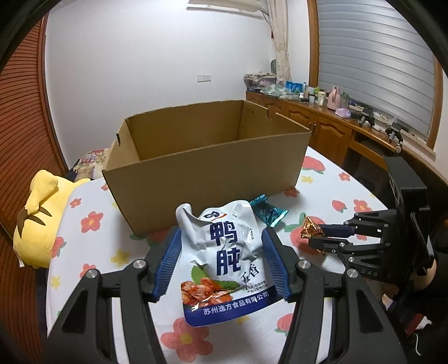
Q: Estimate the true distance between the white-and-blue snack pouch located at column 224, row 260 and the point at column 212, row 328. [cm] Just the number.
A: 11.5
Q: Estimate the true distance between the point at column 227, row 209 and the point at column 364, row 143. [cm] Just the number.
A: 138.7
Q: Estimate the true distance between the point at column 165, row 119 and the point at column 134, row 236. [cm] Just the number.
A: 27.0
Q: Estimate the true distance between the point at column 132, row 96 and the point at column 285, row 70. [cm] Just the number.
A: 182.3
Q: For this image, determine the depth of the white-and-blue snack pouch located at column 224, row 260. [cm] Just the number.
A: 10.0
Q: Which is further into the scene, the point at column 134, row 236 or the point at column 227, row 209?
A: point at column 134, row 236
